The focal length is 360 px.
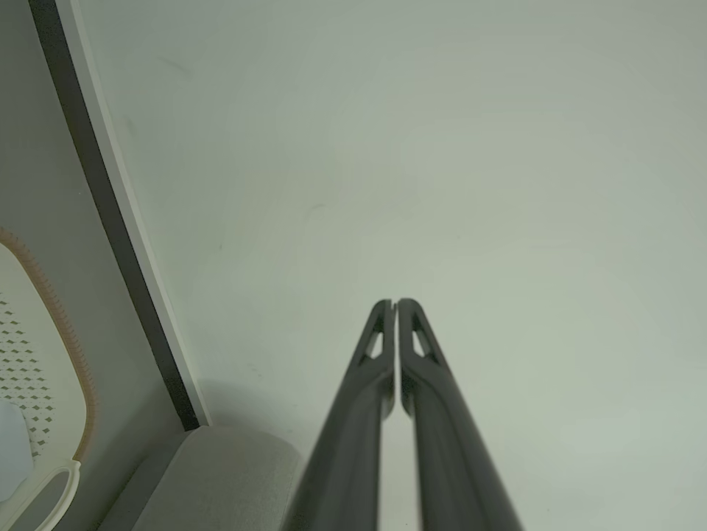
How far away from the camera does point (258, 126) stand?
562 millimetres

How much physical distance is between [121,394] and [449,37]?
2.693 ft

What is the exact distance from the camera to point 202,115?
0.564 meters

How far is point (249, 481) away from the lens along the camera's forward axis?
620 millimetres

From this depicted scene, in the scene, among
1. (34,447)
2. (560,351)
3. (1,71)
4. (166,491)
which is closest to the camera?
(34,447)

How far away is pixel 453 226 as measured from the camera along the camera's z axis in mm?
599

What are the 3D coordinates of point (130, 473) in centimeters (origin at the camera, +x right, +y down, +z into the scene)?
(-43.5, 40.6, 70.8)

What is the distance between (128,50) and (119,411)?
610 mm

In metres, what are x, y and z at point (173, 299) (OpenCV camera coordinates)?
(-0.347, 0.065, 0.723)

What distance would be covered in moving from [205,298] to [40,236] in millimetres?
261

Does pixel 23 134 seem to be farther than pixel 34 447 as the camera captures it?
Yes

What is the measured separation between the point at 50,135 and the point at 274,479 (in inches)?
25.69

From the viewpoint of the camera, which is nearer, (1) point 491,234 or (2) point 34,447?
(2) point 34,447

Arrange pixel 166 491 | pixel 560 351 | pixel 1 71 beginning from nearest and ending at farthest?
pixel 1 71 < pixel 166 491 < pixel 560 351

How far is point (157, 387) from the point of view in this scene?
0.797 meters

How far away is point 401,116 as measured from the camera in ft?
1.749

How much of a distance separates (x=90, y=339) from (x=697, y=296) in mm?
1093

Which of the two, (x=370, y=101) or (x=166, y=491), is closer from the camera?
(x=370, y=101)

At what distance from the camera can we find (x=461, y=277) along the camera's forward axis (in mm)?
640

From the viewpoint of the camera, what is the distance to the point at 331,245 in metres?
0.637

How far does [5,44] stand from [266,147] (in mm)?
348

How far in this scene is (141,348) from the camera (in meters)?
0.751

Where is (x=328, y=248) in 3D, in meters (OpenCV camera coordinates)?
(-0.042, -0.030, 0.641)
